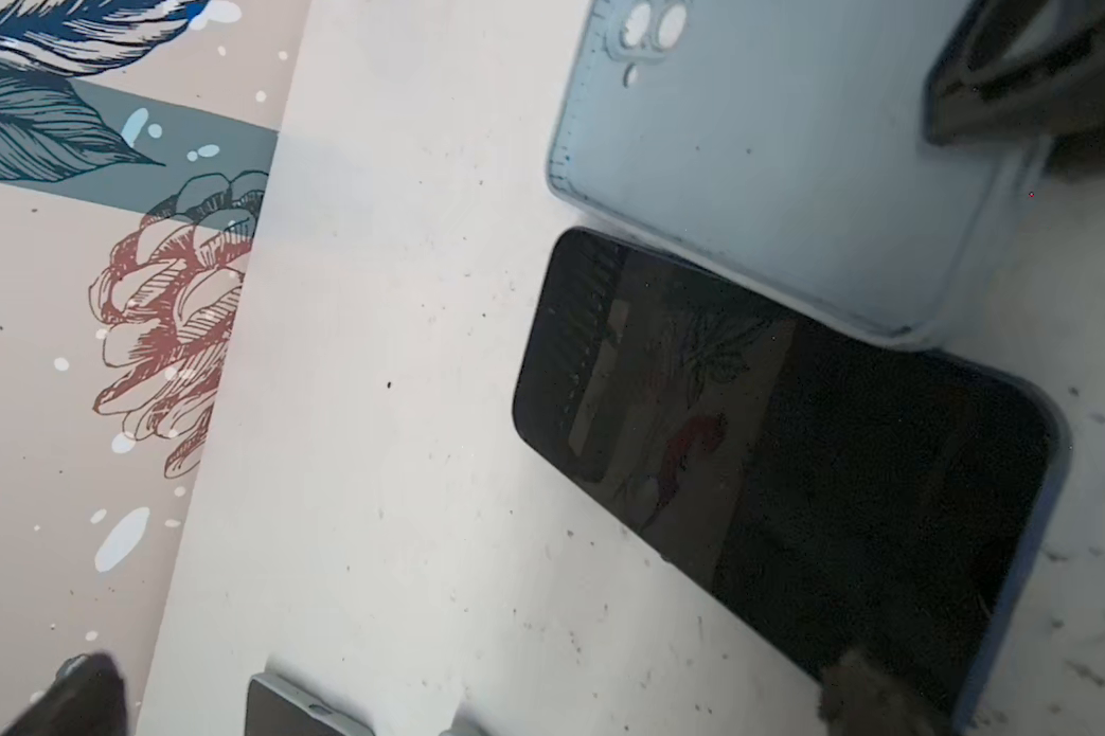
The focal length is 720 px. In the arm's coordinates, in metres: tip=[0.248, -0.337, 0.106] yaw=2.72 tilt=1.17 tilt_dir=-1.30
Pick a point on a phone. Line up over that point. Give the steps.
Phone: at (779, 471)
Going straight down, the gripper lands at: (867, 628)
Error right in the picture: about -0.015 m
Error up in the picture: about 0.031 m
Picture right, in the arm's axes = (cos(yaw), sin(yaw)) = (cos(2.72), sin(2.72)) = (-0.912, 0.409)
Picture up, in the arm's axes = (-sin(yaw), cos(yaw)) = (-0.409, -0.912)
Move = error right * picture right + error up * picture up = -0.015 * (-0.912, 0.409) + 0.031 * (-0.409, -0.912) = (0.001, -0.034) m
Goal = tip + move = (0.248, -0.337) + (0.001, -0.034) = (0.249, -0.371) m
Distance to move = sqrt(0.001^2 + (-0.034)^2) = 0.034 m
Lined up already (within 0.02 m)? 0.034 >= 0.02, so no
